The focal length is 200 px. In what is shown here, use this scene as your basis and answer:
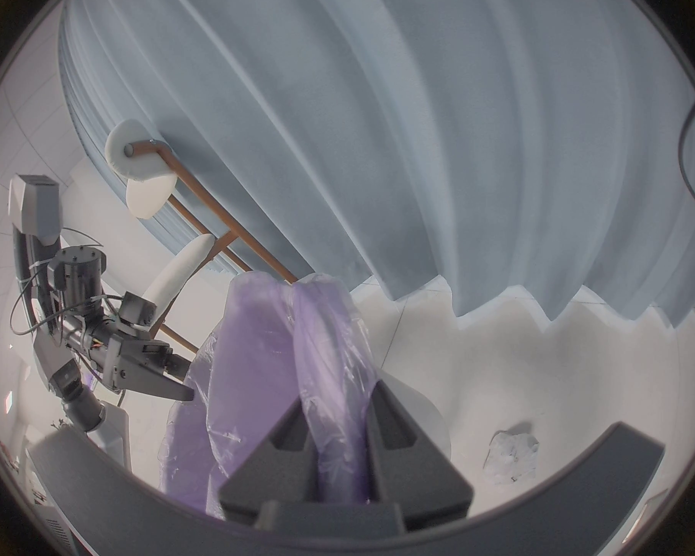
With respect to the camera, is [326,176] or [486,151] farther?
[326,176]

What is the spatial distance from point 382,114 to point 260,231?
476mm

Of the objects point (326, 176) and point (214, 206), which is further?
point (214, 206)

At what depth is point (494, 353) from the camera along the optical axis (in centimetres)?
34.9

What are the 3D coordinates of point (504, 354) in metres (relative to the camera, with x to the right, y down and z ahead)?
(0.331, 0.162, 0.335)

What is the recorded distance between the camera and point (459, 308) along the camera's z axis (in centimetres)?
39.3

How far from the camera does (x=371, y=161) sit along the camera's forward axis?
292 millimetres

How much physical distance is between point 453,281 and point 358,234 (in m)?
0.202

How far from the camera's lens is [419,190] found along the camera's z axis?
1.107 ft

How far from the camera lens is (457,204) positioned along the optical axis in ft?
0.732

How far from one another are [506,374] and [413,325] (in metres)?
0.249

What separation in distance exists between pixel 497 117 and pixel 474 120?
39 millimetres

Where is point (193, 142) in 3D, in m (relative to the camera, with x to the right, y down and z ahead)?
(-0.388, -0.339, 0.355)

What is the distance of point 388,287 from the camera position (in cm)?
48.6

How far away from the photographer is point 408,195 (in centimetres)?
34.5

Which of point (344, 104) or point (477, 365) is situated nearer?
point (344, 104)

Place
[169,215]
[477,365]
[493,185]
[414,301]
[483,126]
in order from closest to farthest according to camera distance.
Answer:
[483,126]
[493,185]
[477,365]
[414,301]
[169,215]

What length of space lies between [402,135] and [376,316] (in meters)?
0.460

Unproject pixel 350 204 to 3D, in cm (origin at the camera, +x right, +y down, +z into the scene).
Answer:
(0.5, -12.7, 33.2)

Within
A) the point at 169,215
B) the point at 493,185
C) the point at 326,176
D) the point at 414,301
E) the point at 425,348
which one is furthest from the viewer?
the point at 169,215

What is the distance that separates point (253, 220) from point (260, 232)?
0.148ft

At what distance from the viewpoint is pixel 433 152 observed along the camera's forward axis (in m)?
0.178

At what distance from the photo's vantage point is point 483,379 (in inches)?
12.97
